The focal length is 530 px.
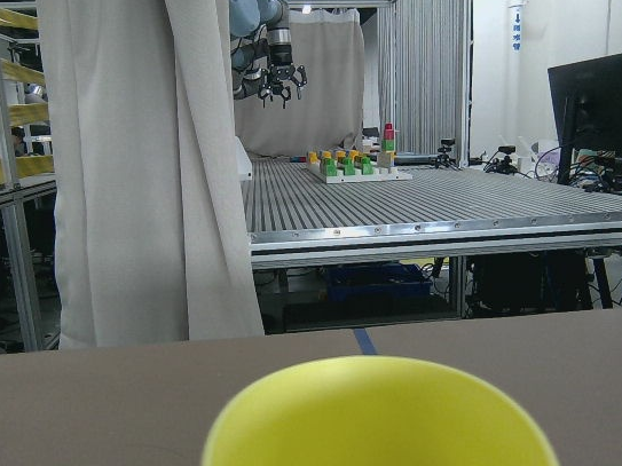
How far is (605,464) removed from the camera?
0.25 metres

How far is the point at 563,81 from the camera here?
202.9cm

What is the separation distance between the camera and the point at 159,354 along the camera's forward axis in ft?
1.31

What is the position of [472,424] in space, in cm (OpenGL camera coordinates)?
(4.6, -5.5, -15.0)

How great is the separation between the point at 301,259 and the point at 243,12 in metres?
0.63

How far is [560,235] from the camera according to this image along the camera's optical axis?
3.519 ft

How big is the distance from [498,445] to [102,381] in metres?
0.29

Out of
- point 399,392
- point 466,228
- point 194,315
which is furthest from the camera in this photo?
point 466,228

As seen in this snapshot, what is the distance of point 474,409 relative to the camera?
0.15 meters

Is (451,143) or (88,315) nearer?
(88,315)

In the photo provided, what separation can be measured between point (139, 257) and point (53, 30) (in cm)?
40.5

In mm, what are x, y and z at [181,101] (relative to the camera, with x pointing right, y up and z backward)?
(-220, 224, -924)

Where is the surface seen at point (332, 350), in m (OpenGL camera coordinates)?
(0.016, -0.088, -0.393)

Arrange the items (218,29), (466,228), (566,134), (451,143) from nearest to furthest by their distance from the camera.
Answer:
(218,29) → (466,228) → (566,134) → (451,143)

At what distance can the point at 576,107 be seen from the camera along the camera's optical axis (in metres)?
1.93

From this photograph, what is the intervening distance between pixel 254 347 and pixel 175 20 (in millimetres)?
671

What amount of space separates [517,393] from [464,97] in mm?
2046

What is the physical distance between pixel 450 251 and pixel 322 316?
435mm

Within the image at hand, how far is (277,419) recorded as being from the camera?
156 mm

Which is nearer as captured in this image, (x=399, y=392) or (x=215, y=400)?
(x=399, y=392)

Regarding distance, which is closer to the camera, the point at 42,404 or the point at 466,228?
the point at 42,404

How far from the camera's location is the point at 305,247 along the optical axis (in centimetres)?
100.9

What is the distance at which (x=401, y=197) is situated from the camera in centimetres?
140.7
